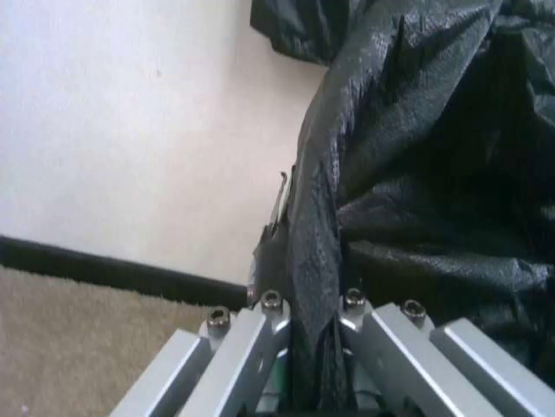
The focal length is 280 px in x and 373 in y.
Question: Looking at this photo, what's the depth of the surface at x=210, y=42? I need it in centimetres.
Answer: 36.4 cm

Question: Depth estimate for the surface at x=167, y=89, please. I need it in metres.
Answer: 0.388 m

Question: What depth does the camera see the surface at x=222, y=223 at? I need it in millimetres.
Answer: 500 mm

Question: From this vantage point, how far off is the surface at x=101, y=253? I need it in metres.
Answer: 0.496 m

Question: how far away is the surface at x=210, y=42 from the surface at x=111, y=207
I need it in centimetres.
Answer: 26.5 cm

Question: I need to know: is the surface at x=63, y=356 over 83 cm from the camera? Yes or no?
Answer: No

